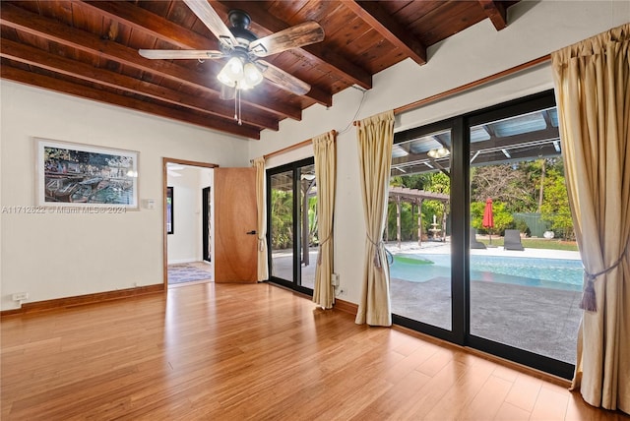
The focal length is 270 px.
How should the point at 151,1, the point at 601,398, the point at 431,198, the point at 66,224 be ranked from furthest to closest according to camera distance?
the point at 66,224
the point at 431,198
the point at 151,1
the point at 601,398

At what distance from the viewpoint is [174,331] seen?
2846 mm

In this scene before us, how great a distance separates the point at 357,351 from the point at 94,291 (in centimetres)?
384

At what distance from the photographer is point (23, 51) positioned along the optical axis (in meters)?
2.73

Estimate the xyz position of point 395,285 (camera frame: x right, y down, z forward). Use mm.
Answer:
(1033, 970, 3465)

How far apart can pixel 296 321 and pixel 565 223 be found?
2659 mm

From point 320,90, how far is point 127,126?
306 cm

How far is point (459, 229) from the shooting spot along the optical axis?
8.17 feet

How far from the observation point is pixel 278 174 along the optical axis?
503 centimetres

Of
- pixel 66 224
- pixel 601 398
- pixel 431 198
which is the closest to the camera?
pixel 601 398

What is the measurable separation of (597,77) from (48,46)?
4.76 m

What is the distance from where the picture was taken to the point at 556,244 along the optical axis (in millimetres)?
2107

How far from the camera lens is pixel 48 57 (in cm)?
287

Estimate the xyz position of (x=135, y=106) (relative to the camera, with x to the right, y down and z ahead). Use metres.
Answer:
(-2.66, -1.54, 3.98)

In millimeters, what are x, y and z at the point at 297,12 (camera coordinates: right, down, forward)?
(-144, -1655, 2244)

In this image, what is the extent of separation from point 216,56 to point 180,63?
1.20m

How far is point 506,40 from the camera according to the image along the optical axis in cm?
217

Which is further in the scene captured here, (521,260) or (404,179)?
(404,179)

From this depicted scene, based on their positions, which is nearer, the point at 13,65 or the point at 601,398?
the point at 601,398

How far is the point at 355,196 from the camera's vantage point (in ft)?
11.1

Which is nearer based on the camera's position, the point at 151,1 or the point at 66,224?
the point at 151,1

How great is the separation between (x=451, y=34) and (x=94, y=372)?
419cm

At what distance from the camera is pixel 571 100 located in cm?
180
